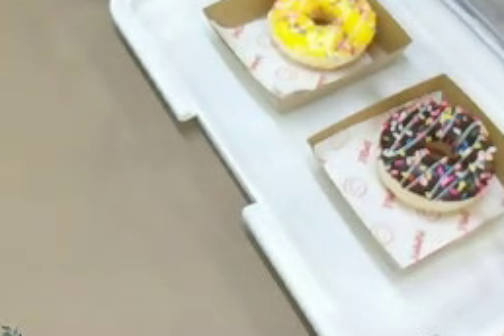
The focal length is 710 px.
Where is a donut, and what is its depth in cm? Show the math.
Location: (323, 22)
Opposite edges: (270, 25), (376, 25)
Size in pixels = 376 - 270 = 106 px
Actual size ≈ 9.3 cm
Depth = focal length × actual size / size in pixels = 710 × 9.3 / 106 = 62.3 cm
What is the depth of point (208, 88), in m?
0.61
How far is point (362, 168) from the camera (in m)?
0.55
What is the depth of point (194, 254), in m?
0.53
